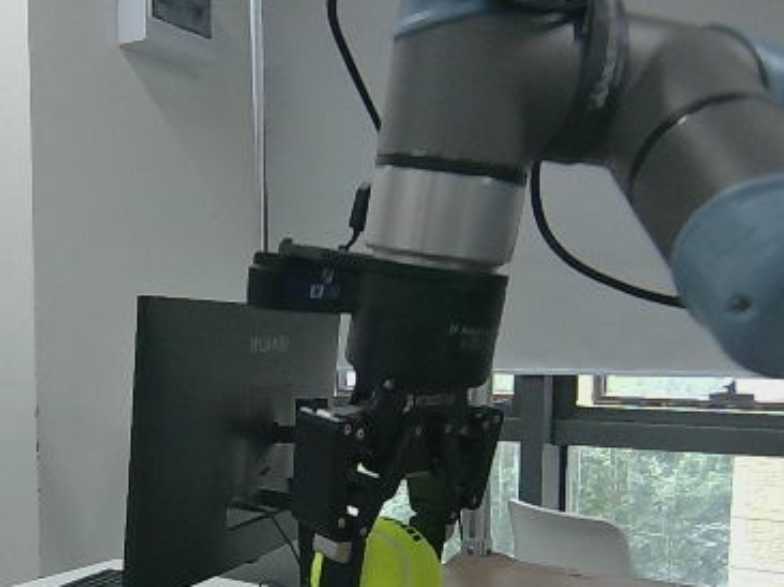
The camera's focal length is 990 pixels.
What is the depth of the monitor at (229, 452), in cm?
116.1
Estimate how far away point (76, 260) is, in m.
2.31
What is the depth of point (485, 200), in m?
0.47
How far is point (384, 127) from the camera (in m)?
0.49
